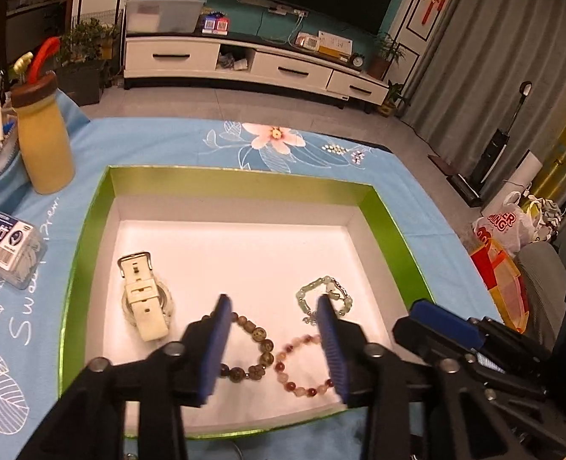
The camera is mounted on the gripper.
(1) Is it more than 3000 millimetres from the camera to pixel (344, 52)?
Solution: No
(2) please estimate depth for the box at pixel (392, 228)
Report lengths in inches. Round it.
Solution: 10 inches from the camera.
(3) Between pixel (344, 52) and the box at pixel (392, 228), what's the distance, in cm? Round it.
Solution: Around 218 centimetres.
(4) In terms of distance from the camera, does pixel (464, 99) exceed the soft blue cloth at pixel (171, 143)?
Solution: Yes
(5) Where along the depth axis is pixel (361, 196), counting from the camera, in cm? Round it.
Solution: I'd estimate 29 centimetres.
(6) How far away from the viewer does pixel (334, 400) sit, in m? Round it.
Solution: 0.19 metres from the camera.
